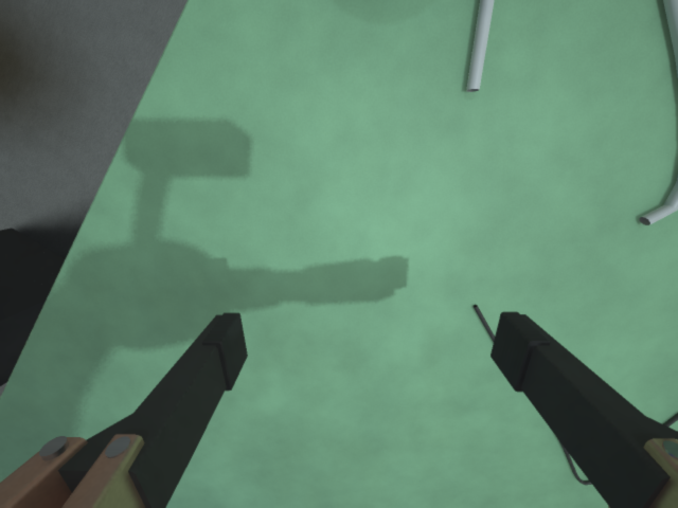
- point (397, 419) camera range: 9.2 inches
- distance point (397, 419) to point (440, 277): 5.4 inches
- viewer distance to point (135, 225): 7.0 inches
